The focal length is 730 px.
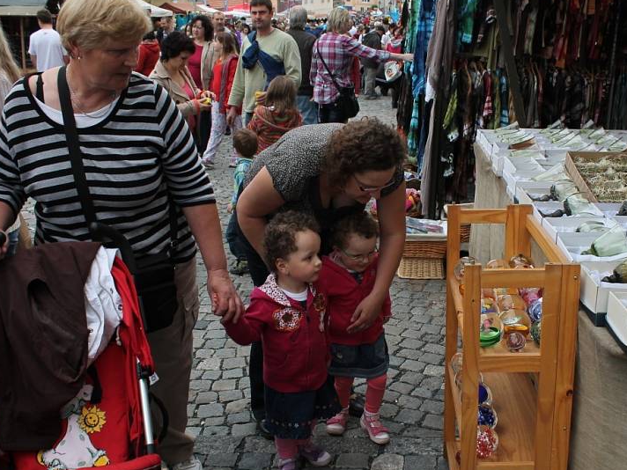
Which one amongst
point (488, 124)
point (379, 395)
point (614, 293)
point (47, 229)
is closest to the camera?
point (614, 293)

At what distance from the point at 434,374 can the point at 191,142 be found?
2216mm

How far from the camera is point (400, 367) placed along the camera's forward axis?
428 centimetres

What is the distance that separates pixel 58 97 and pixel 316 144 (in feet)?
3.07

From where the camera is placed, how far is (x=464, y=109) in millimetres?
6630

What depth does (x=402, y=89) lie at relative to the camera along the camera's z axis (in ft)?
28.8

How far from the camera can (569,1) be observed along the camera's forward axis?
6.57m

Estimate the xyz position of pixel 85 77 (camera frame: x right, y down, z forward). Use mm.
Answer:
(-745, -514, 2397)

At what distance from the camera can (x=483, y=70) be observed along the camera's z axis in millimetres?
6675

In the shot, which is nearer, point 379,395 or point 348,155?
point 348,155

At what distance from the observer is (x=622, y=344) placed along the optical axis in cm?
210

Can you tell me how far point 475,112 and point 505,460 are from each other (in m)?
4.59

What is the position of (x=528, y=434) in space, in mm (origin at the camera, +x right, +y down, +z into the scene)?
(809, 750, 2716)

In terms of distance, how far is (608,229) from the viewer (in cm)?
280

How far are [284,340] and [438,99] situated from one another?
166 inches

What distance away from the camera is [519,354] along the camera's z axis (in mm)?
2439

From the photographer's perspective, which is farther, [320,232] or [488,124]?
[488,124]

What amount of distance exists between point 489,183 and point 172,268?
2.80 metres

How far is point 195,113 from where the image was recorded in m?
6.83

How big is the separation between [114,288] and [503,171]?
261 cm

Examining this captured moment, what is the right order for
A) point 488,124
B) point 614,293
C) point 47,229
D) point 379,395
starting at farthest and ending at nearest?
1. point 488,124
2. point 379,395
3. point 47,229
4. point 614,293

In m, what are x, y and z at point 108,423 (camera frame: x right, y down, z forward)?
(-0.64, 0.59, 2.28)

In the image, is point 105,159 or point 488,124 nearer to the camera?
point 105,159
